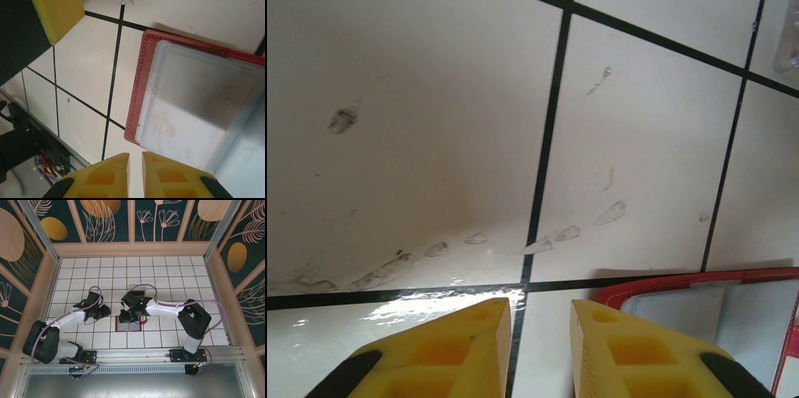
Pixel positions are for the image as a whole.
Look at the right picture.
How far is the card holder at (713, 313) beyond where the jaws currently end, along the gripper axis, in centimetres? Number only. 5.8
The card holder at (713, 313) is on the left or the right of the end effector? right
